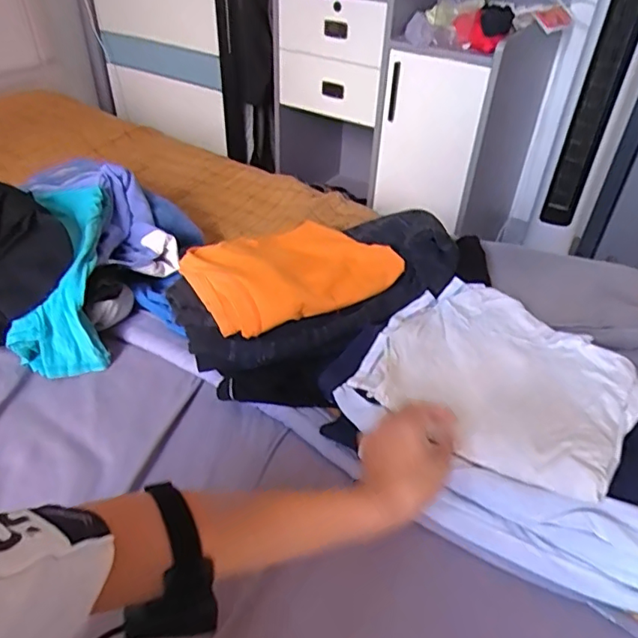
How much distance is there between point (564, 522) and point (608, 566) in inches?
1.98

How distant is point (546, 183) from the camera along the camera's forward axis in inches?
67.35

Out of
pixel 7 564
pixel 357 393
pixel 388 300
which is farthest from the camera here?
pixel 388 300

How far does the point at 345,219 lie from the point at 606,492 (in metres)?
0.765

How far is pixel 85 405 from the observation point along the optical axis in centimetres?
70.6

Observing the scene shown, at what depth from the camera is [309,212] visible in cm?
115.5

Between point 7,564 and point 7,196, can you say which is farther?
point 7,196

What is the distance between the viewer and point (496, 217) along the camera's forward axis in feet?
6.250

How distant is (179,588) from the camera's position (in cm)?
39.5

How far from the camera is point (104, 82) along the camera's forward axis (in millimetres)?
2506

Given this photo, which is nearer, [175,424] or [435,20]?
[175,424]

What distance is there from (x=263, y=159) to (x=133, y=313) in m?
1.469

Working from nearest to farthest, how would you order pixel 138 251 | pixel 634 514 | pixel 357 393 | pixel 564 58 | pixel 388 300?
pixel 634 514 < pixel 357 393 < pixel 388 300 < pixel 138 251 < pixel 564 58

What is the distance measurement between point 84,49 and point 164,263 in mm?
2012

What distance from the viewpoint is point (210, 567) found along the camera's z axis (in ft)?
1.301

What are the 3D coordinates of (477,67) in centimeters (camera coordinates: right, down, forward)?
(38.4, -60.8, 137.2)

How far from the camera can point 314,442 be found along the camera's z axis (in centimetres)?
66.6

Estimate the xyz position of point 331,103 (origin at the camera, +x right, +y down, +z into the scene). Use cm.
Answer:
(3.9, -67.8, 177.0)

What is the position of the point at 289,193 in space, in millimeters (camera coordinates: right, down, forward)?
(-62, -261, 1166)

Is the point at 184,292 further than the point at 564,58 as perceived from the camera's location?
No

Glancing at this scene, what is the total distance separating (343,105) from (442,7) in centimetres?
44.9

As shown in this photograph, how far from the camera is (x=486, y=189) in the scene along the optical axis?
5.936 feet

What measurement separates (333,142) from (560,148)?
33.04 inches
